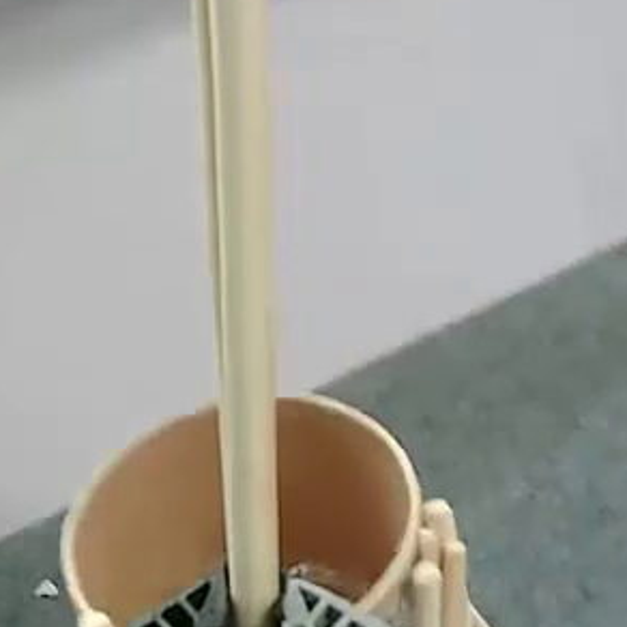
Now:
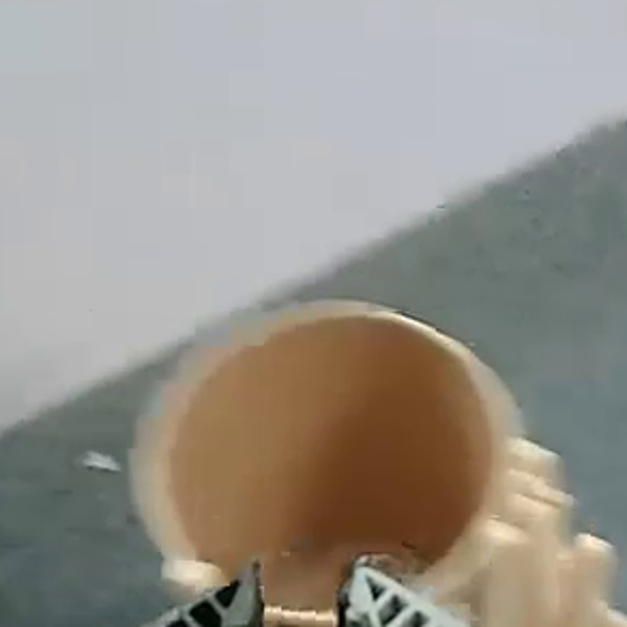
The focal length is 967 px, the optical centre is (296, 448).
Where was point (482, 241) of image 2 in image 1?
[424, 368]
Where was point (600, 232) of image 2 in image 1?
[535, 356]
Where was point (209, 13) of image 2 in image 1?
[153, 162]
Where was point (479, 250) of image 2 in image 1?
[422, 376]
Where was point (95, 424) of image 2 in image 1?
[49, 552]
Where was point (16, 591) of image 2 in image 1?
out of view
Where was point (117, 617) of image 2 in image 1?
out of view
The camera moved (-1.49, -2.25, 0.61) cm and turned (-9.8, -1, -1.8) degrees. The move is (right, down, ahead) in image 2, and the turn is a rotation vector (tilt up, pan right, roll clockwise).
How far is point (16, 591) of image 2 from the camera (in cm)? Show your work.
In image 1: out of view, so can't triangulate
Estimated depth ≈ 41.3 cm
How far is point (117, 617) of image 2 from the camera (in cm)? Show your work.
In image 1: out of view, so can't triangulate
Estimated depth ≈ 39.7 cm
